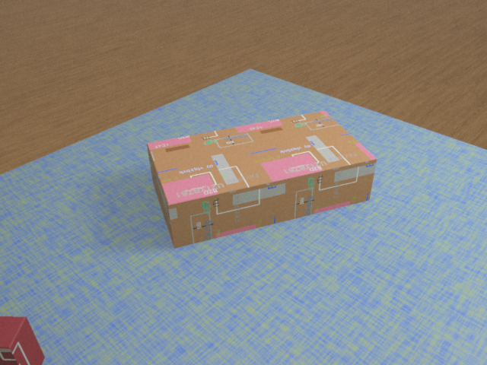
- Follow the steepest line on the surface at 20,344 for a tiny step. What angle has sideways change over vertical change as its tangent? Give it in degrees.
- 0°
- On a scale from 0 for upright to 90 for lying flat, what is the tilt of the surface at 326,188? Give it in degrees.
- 0°
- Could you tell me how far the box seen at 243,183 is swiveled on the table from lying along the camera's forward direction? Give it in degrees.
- 71°
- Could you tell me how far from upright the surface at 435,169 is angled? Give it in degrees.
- 90°
